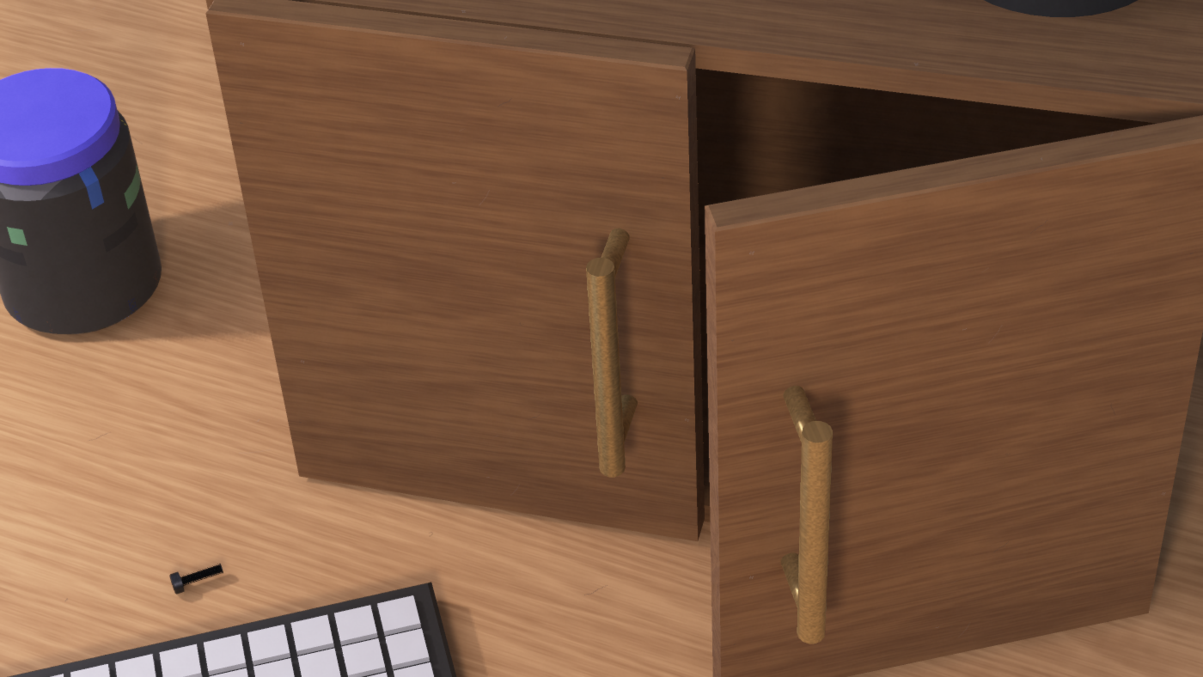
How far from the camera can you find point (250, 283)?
1.173m

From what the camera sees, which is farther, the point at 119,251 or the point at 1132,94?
the point at 119,251

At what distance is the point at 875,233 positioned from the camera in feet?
2.622

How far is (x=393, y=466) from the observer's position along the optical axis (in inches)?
41.28

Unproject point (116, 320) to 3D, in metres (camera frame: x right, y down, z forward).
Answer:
(-0.243, -0.009, 1.147)

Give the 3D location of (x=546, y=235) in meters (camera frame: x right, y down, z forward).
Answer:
(-0.022, -0.041, 0.923)

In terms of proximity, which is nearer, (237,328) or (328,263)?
(328,263)

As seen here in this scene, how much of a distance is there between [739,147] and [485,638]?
0.277 meters

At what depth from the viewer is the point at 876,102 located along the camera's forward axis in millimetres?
1073

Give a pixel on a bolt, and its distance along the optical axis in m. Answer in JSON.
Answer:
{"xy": [192, 577], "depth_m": 1.025}

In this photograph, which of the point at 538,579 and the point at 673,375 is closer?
the point at 673,375

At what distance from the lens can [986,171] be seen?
31.38 inches

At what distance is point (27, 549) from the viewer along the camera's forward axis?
105.0 cm

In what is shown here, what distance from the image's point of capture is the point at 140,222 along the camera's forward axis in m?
1.134

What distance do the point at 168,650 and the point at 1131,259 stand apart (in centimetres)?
43.7

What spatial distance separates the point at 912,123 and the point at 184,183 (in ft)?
1.321

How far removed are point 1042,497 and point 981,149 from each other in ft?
0.717

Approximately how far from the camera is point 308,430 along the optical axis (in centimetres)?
104.6
